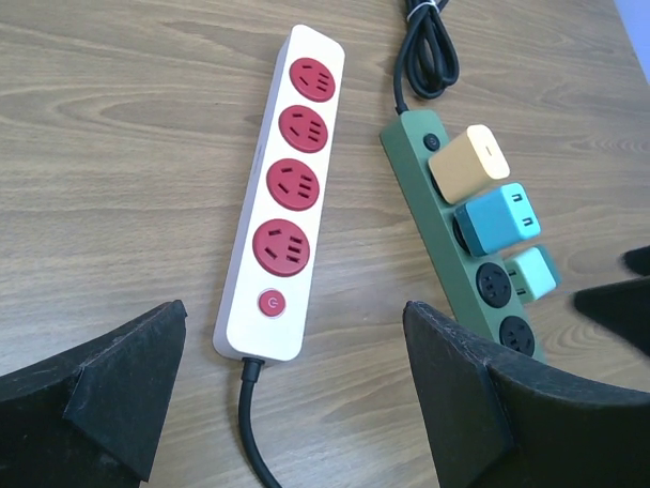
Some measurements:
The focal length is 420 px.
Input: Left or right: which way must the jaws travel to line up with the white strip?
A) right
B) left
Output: B
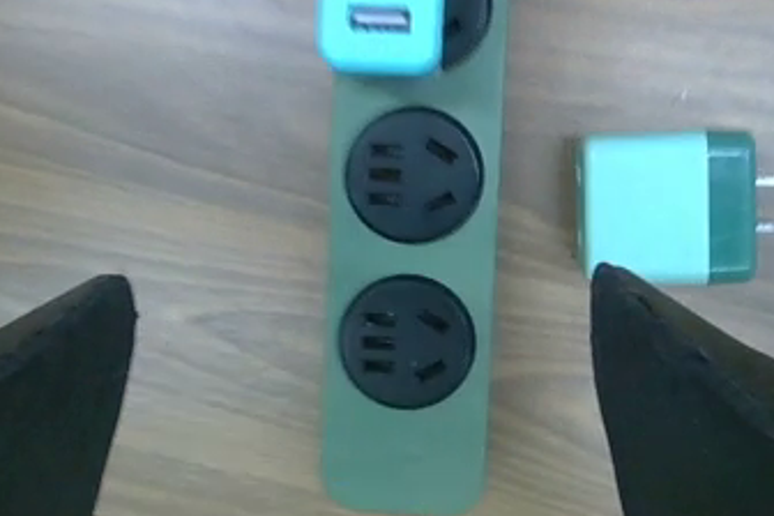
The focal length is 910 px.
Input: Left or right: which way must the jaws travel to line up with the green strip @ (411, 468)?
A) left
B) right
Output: B
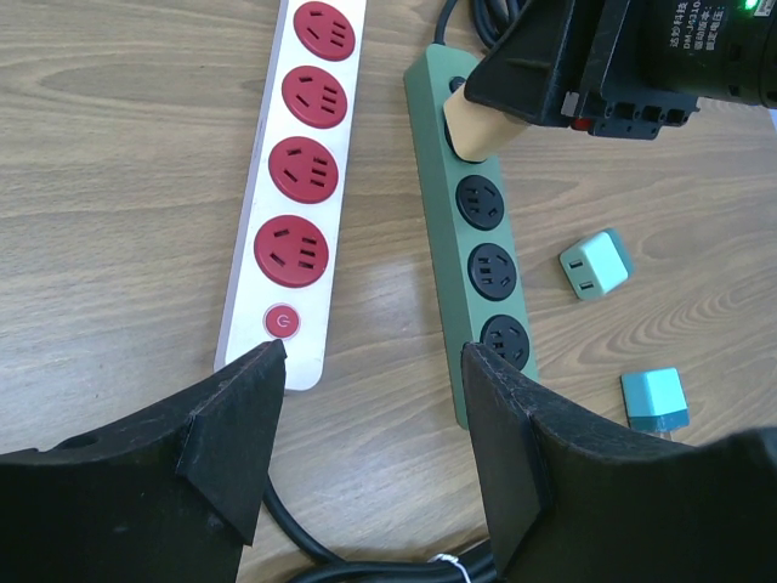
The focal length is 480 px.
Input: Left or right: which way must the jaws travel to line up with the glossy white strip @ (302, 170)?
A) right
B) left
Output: B
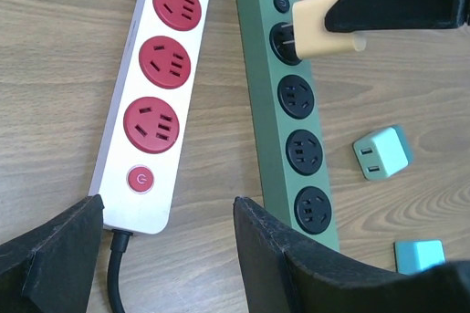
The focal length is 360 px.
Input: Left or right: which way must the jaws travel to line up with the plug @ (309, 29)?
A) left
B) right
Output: B
